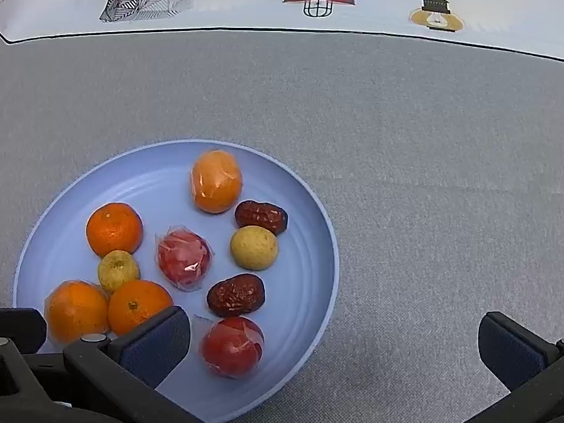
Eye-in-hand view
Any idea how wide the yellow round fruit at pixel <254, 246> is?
28 mm

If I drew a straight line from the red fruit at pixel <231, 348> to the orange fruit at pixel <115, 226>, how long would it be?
108 mm

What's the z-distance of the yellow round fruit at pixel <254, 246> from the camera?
249 mm

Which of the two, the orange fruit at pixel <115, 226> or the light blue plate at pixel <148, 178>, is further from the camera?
the light blue plate

